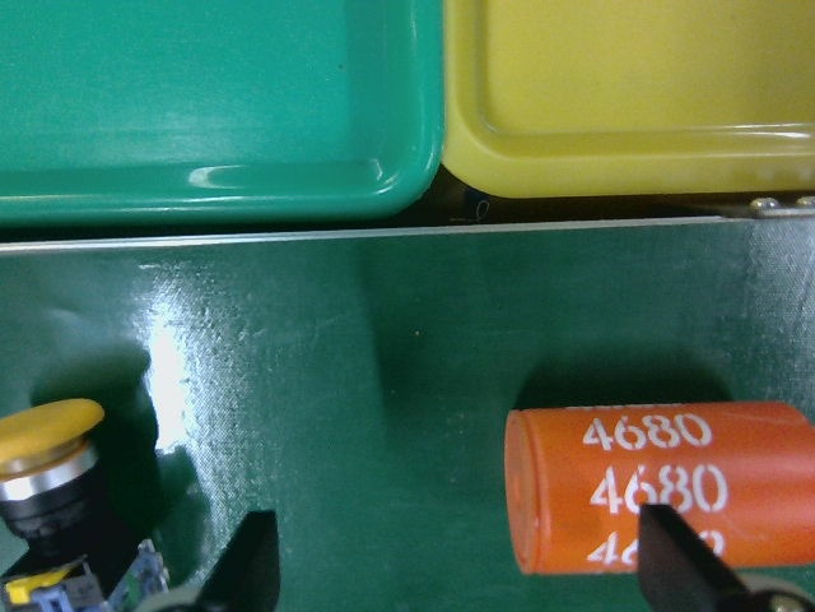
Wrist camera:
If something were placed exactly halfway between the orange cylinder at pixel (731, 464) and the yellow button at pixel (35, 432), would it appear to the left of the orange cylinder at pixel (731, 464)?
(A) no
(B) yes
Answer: B
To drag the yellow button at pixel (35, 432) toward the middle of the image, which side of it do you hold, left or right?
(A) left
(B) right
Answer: B
